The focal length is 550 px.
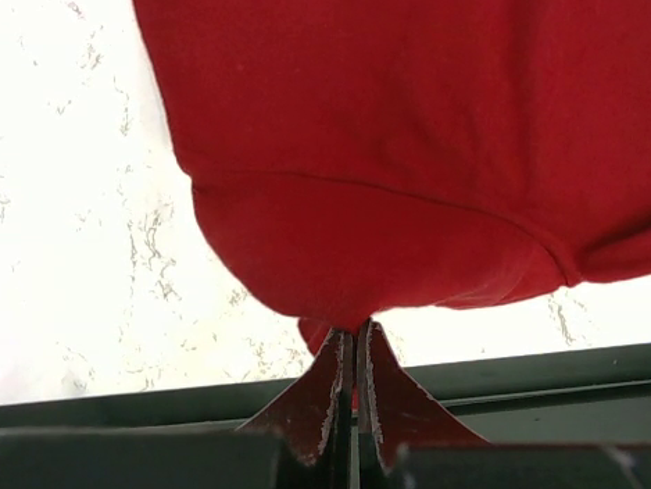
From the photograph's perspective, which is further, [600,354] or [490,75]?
[600,354]

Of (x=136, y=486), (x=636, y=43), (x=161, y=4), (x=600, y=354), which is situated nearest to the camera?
(x=136, y=486)

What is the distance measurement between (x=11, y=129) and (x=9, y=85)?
0.069ft

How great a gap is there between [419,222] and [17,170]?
0.677 ft

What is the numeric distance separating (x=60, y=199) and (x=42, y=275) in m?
0.041

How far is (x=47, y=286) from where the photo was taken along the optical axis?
0.291 meters

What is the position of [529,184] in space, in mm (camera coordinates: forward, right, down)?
(294, 113, -33)

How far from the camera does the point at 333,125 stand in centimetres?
28.9

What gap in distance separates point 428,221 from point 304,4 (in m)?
0.126

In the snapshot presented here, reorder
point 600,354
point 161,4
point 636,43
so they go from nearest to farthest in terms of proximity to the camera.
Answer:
point 161,4 → point 636,43 → point 600,354

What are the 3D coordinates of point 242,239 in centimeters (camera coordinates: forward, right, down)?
(28.7, -4.3, -0.2)

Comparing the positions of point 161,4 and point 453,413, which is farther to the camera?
point 453,413

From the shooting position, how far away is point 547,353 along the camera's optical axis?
31.9 centimetres

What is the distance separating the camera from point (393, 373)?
10.3 cm

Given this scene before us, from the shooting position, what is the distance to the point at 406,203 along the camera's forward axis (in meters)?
0.296

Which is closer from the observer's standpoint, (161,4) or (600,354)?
(161,4)

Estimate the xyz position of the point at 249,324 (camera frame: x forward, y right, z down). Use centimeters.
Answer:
(30.2, -4.2, 4.4)

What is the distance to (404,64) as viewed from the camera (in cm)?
28.4

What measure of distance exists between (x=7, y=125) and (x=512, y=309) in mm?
285

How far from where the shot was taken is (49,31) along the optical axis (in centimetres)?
27.5

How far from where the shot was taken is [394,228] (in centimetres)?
29.0

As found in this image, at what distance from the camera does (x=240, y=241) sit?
0.942ft

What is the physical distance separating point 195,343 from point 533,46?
0.243 metres
